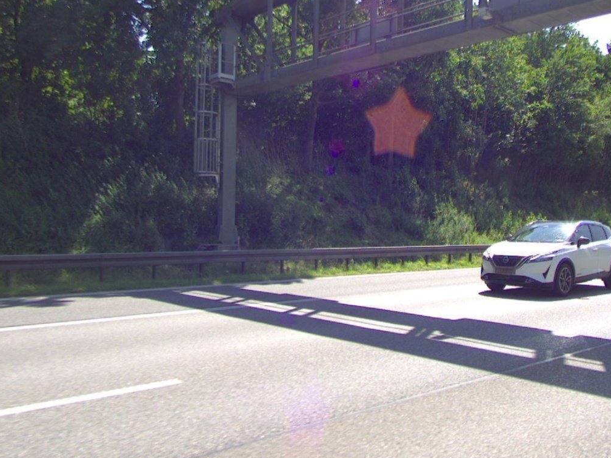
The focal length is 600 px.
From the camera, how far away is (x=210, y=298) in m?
11.7

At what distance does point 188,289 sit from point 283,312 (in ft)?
14.0

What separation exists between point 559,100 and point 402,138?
13.4 m

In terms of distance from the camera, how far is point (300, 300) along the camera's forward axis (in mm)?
11502

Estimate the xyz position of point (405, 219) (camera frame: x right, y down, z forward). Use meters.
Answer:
(4.56, -0.41, 27.37)

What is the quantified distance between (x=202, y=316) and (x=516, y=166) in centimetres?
3597

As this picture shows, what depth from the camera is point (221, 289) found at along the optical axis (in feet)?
44.0

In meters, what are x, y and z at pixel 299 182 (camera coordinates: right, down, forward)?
(-0.26, -1.99, 27.06)

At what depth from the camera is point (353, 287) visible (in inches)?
554

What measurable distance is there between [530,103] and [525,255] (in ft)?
97.1

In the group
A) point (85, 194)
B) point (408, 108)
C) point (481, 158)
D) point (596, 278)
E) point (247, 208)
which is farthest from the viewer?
point (481, 158)

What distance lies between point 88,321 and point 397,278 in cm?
974

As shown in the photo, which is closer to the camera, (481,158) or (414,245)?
(414,245)

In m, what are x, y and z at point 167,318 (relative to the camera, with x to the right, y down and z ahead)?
(-2.14, 1.33, 9.38)

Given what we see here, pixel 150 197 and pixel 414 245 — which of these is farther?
pixel 414 245

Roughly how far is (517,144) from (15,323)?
1432 inches

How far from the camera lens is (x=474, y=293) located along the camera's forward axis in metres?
13.1

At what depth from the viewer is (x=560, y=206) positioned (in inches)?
1547

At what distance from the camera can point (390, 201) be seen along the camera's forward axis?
29.3 m

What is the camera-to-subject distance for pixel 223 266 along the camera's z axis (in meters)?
16.7

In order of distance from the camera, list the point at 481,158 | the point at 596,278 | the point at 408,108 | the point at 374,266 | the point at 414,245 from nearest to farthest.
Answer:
1. the point at 596,278
2. the point at 374,266
3. the point at 414,245
4. the point at 408,108
5. the point at 481,158

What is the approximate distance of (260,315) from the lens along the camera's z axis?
9.64m

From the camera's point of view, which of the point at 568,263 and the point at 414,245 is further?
the point at 414,245
